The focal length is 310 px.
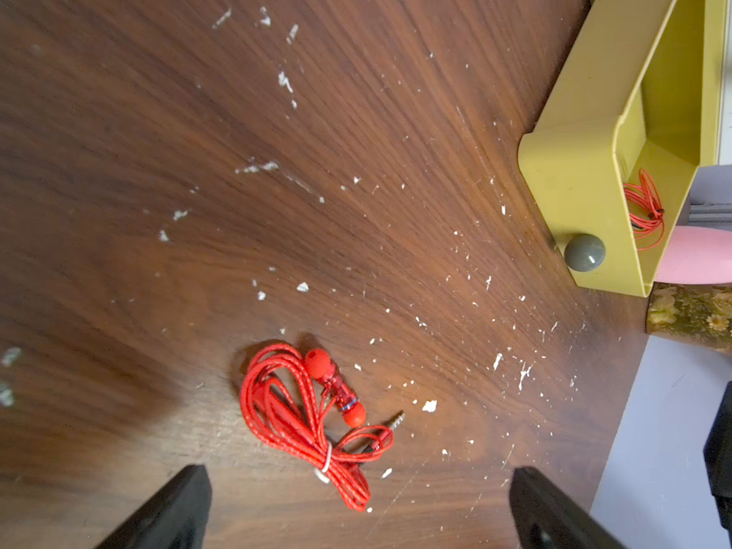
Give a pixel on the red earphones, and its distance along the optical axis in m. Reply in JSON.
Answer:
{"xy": [304, 417], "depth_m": 0.140}

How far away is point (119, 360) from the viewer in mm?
98

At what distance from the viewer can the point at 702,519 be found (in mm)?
487

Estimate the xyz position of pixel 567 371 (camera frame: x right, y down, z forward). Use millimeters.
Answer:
(240, 109, 357)

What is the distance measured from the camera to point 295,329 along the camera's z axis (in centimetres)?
13.5

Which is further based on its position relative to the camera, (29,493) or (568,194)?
(568,194)

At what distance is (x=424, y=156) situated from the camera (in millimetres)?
170

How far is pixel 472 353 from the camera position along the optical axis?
0.739 feet

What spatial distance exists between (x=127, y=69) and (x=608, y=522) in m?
0.846

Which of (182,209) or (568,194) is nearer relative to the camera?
(182,209)

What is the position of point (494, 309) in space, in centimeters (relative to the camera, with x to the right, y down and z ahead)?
(9.9, 2.7, 23.7)

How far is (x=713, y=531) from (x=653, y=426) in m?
0.158

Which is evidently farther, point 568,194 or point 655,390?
point 655,390

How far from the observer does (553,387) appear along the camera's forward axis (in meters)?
0.336

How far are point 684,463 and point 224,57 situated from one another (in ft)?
2.773

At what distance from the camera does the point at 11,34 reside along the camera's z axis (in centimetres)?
8.0

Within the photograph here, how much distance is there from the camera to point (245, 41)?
11.1cm

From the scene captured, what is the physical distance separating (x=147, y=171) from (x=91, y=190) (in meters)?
0.015
